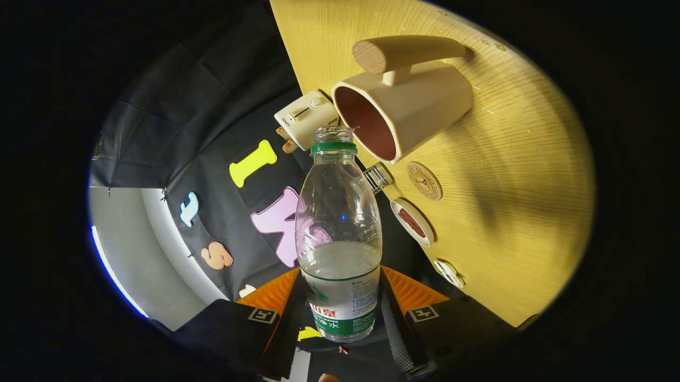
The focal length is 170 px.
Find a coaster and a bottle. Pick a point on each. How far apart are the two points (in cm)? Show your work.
Coaster: at (424, 181), depth ≈ 34.3 cm
Bottle: at (338, 233), depth ≈ 10.0 cm
Gap in the image plane ≈ 18.4 cm
Depth gap = 34.3 - 10.0 = 24.3 cm
Distance = sqrt(gap in the image plane^2 + depth gap^2) = sqrt(18.4^2 + 24.3^2) = 30.5 cm
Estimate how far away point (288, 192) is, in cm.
76.1
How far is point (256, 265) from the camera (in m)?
0.784
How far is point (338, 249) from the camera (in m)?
0.099
